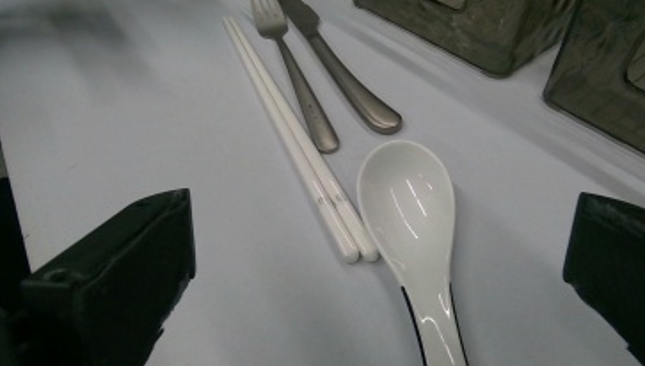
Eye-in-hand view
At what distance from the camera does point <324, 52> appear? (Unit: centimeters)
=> 26.4 centimetres
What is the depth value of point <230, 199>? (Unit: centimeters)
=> 19.8 centimetres
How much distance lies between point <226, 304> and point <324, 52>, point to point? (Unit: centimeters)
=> 17.8 centimetres
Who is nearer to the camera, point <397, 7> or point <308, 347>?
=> Point <308, 347>
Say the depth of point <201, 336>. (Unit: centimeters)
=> 15.5 centimetres
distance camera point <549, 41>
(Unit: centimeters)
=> 23.8 centimetres
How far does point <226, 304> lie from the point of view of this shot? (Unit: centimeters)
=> 16.2 centimetres
